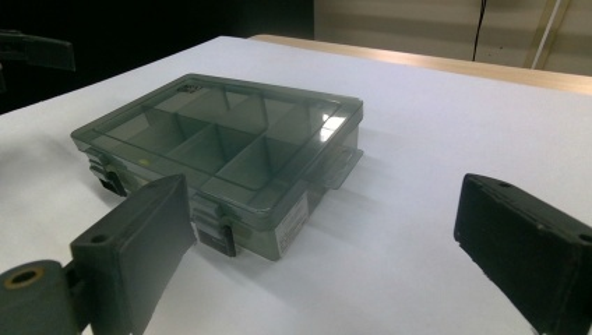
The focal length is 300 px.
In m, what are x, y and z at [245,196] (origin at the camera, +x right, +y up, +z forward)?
(-0.027, -0.016, 0.162)

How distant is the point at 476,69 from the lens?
40.9cm

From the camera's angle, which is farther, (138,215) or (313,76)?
(313,76)

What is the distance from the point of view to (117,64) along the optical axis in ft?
2.533

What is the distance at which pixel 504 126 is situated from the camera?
26.2 centimetres

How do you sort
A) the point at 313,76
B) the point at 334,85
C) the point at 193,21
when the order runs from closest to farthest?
the point at 334,85
the point at 313,76
the point at 193,21

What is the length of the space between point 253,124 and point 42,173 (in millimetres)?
217

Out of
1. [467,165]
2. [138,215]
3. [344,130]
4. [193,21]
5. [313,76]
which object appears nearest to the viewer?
[138,215]

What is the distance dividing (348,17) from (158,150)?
1525 mm

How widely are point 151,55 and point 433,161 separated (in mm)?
838

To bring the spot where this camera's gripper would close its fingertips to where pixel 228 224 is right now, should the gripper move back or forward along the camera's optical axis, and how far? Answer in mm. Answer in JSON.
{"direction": "forward", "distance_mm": 60}

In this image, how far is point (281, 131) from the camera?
21.4 centimetres

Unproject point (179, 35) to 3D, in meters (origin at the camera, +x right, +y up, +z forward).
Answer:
(-0.339, 0.383, 0.880)

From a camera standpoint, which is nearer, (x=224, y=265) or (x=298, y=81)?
(x=224, y=265)

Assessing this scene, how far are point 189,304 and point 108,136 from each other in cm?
14.8

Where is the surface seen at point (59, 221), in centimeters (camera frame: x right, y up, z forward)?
(-18.0, -4.1, 22.9)

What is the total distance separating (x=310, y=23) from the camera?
1362 millimetres

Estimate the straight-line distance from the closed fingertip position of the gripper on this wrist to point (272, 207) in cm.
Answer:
5.1

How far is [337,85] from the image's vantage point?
36.6cm

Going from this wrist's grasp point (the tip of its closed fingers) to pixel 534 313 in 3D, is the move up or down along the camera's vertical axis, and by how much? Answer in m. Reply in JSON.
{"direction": "down", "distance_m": 0.025}

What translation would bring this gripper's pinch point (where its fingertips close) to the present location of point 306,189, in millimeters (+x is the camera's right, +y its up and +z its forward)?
(-2, -7, 73)

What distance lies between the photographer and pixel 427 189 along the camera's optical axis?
21.5 centimetres

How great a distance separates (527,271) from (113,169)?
24.7cm

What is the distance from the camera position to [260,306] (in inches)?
6.31

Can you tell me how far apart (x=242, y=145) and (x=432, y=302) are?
14.5 centimetres

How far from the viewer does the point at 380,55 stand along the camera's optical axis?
1.611 ft

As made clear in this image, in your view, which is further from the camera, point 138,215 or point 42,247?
point 42,247
